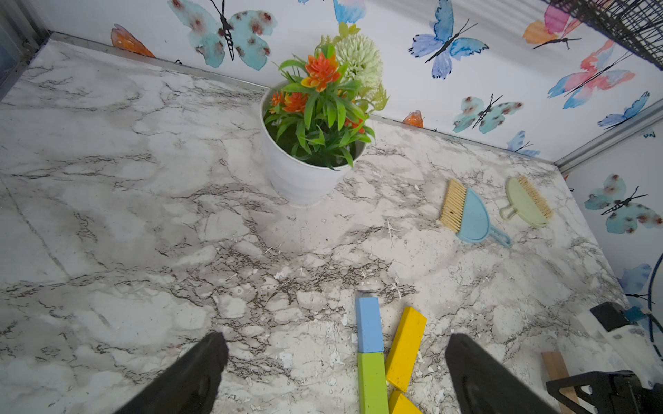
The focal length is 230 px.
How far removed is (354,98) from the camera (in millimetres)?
235

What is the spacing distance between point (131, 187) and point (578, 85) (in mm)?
821

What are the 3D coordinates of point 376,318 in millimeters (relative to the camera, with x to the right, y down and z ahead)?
(54, 131, 302)

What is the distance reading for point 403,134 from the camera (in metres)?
0.497

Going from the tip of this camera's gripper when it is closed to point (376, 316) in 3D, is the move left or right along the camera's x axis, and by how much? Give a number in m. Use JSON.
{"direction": "right", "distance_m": 0.054}

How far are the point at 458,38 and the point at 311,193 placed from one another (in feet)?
1.203

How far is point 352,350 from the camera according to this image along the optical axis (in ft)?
0.956

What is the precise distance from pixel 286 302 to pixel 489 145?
2.091 ft

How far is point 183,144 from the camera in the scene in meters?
0.332

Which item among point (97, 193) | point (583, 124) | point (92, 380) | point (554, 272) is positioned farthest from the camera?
point (583, 124)

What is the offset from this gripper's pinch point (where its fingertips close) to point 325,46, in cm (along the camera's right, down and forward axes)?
(-0.8, -18.2, 10.2)

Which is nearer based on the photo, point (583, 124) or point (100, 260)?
point (100, 260)

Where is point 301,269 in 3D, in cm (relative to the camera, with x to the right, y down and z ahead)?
(-4.5, 7.4, 31.2)

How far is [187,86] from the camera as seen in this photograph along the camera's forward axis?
0.376 meters

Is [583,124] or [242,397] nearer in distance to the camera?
[242,397]

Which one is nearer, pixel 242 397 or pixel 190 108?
pixel 242 397

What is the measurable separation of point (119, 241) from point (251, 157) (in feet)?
0.607

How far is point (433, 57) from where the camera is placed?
1.388 feet

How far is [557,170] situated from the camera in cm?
64.2

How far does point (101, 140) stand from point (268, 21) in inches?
11.16

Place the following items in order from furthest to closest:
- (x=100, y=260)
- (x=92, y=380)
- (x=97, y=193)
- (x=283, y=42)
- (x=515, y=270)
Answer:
(x=515, y=270), (x=283, y=42), (x=97, y=193), (x=100, y=260), (x=92, y=380)

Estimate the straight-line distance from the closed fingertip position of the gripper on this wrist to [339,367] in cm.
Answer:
22.3

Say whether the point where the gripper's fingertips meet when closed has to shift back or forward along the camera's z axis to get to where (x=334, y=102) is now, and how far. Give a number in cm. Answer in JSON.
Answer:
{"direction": "forward", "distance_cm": 11.5}

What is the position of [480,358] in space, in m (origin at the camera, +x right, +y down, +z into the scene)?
(0.047, 0.044, 0.075)

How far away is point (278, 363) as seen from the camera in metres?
0.261

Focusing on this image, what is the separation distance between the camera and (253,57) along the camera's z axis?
405mm

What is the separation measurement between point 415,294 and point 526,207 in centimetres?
36.9
